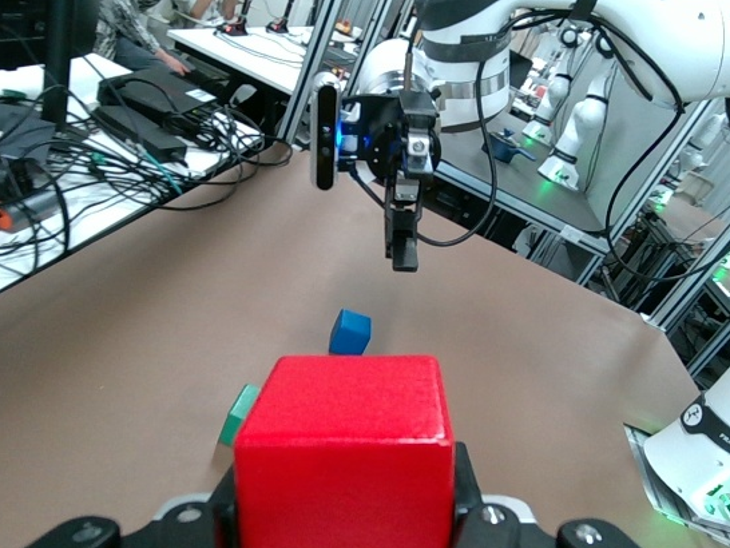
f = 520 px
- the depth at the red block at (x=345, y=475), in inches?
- 4.7 inches
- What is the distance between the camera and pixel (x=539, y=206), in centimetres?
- 215.1 centimetres
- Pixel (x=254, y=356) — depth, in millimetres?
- 717 millimetres
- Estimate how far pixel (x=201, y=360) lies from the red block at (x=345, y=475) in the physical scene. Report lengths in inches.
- 23.4 inches
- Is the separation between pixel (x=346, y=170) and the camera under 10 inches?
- Nope
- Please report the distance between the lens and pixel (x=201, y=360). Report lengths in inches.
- 26.5 inches
